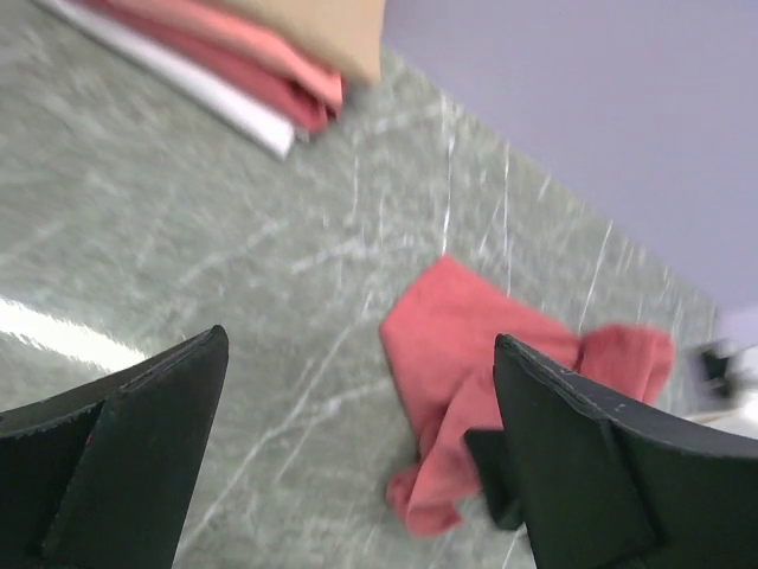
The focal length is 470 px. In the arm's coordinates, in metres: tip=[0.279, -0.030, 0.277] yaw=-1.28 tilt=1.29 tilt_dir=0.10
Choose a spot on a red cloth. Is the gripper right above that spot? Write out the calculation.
Red cloth: at (441, 331)
Spot straight below the gripper: (187, 406)
Offset right in the picture: about 0.253 m
Offset up in the picture: about 0.098 m
Picture right, in the arm's axes = (cos(yaw), sin(yaw)) = (cos(-1.28), sin(-1.28)) = (0.287, -0.958)
Picture up, in the arm's axes = (-sin(yaw), cos(yaw)) = (0.958, 0.287)
Move = offset right * picture right + offset up * picture up = 0.253 * (0.287, -0.958) + 0.098 * (0.958, 0.287) = (0.166, -0.214) m
Goal = tip + move = (0.279, -0.030) + (0.166, -0.214) = (0.445, -0.244) m
Length of the move = sqrt(0.166^2 + (-0.214)^2) = 0.271 m
Lined up (within 0.02 m)? 0.271 >= 0.02, so no
